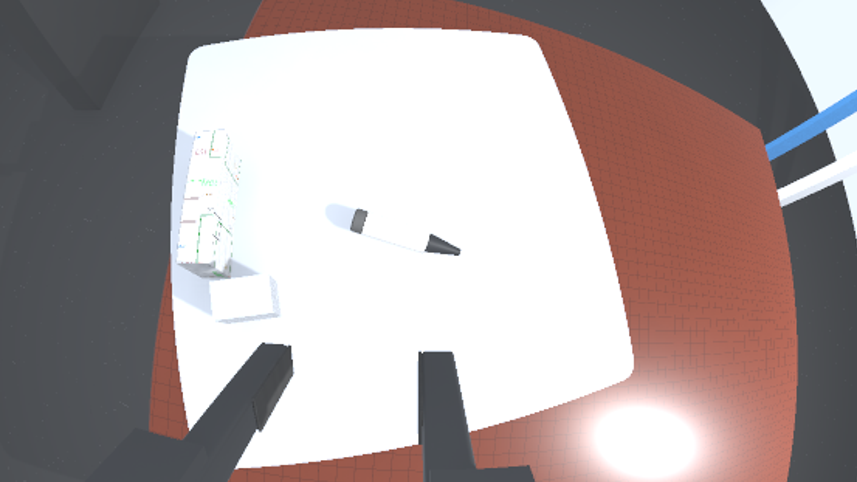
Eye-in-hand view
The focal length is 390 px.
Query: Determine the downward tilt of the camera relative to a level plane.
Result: Approx. 70°
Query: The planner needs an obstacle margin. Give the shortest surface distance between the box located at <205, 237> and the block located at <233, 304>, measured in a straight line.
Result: Approx. 0.007 m
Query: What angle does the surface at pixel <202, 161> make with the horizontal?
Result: Approx. 0°
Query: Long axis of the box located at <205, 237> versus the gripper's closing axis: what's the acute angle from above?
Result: Approx. 86°
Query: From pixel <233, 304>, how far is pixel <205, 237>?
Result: Approx. 0.044 m
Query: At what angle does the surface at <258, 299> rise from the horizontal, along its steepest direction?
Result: Approx. 0°
